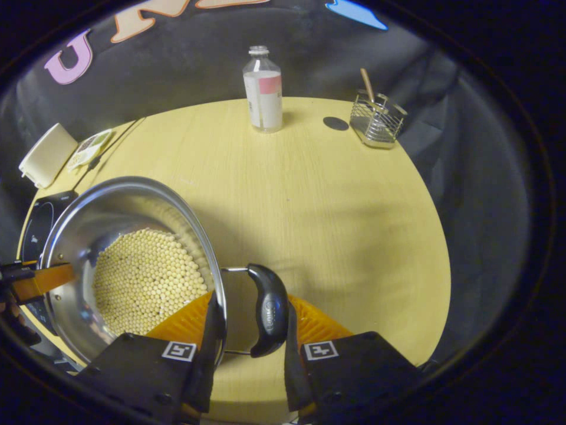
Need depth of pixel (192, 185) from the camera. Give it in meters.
0.262
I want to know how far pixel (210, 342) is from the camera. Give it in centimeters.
6.6
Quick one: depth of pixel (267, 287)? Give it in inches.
4.5
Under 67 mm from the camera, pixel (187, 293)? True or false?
False.
